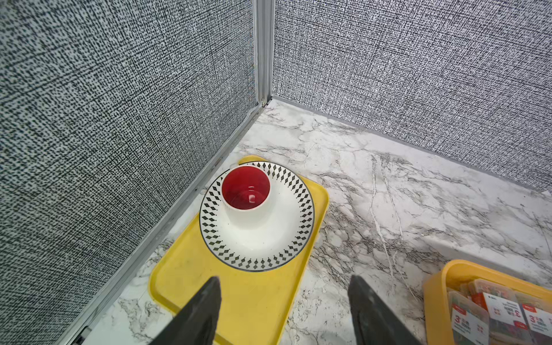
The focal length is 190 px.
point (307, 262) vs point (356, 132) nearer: point (307, 262)
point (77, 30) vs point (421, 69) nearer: point (77, 30)
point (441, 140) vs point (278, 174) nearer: point (278, 174)
